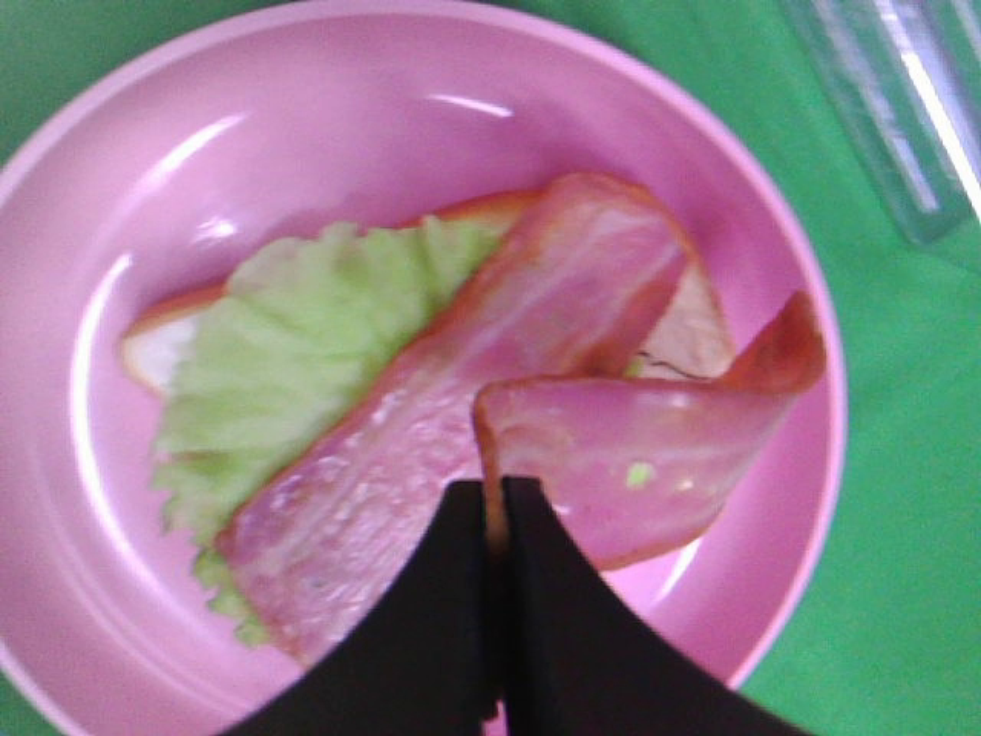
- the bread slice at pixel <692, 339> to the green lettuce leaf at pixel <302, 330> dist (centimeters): 9
